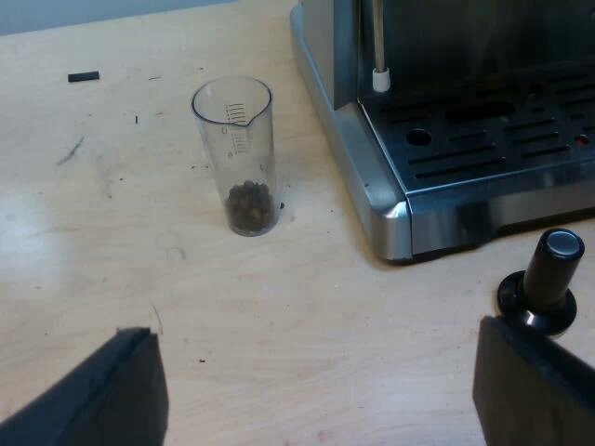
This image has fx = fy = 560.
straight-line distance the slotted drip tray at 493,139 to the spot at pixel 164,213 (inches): 10.2
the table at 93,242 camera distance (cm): 44.0
